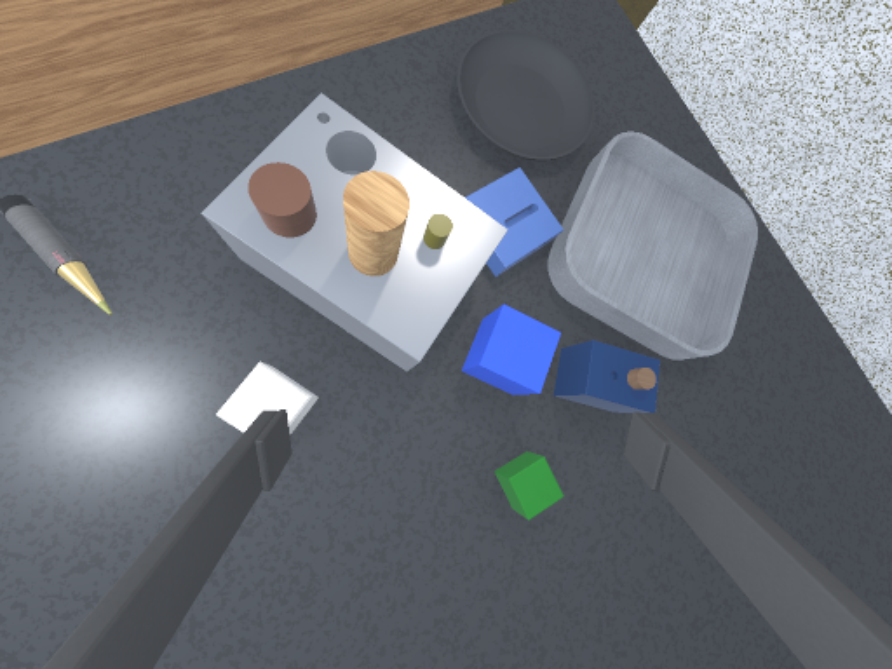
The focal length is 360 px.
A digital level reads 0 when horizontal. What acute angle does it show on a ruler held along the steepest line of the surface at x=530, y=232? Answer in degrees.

0 deg

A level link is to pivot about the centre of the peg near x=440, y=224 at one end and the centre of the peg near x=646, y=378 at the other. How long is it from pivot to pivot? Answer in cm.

18.7 cm

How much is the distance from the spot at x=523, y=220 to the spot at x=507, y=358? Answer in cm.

13.0 cm

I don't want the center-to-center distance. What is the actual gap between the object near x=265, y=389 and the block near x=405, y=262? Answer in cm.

5.3 cm

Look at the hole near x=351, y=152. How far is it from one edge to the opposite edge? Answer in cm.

3.2 cm

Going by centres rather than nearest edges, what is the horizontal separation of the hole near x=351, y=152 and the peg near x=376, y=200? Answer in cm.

7.1 cm

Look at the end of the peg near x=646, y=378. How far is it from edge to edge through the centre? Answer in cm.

1.6 cm

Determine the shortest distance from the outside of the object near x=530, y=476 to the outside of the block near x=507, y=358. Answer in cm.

4.7 cm

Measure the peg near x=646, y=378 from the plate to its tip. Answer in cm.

1.1 cm

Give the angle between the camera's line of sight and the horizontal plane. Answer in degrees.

74 deg

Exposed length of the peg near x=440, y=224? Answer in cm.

1.9 cm

